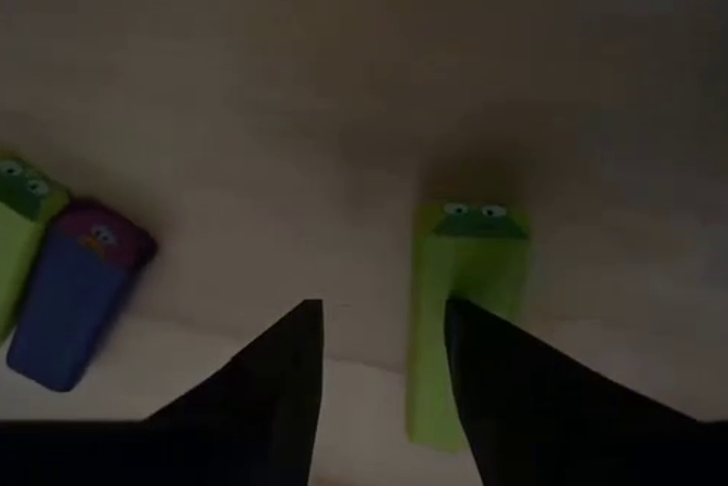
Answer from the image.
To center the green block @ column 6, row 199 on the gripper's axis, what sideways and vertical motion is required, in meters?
Move 0.094 meters left and 0.024 meters up.
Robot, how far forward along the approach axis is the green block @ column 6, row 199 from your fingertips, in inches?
About 0.7 inches.
